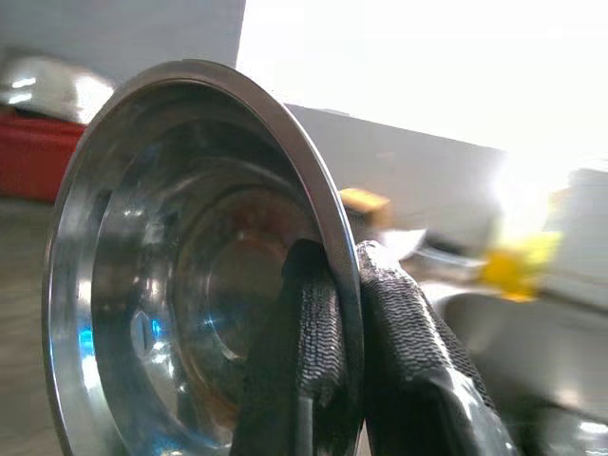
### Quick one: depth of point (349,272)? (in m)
Estimated at 0.075 m.

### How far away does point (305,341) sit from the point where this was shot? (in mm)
The depth is 61 mm.

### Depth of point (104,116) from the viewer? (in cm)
The depth is 13.1 cm.

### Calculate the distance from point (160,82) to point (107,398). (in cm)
Roughly 12.5 cm in a straight line.

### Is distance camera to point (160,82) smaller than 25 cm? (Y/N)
Y

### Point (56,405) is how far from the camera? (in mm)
Estimated at 146 mm.

